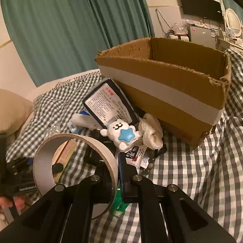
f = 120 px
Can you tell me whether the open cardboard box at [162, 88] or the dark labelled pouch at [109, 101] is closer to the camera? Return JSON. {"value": "open cardboard box"}
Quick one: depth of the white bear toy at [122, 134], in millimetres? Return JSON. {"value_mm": 198}
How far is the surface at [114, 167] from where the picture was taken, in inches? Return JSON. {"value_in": 3.8}
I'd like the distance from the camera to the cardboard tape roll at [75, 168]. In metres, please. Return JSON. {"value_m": 0.240}
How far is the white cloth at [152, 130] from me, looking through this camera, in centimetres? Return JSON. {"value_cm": 19.1}
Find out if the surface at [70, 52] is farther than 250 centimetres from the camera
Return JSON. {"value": false}
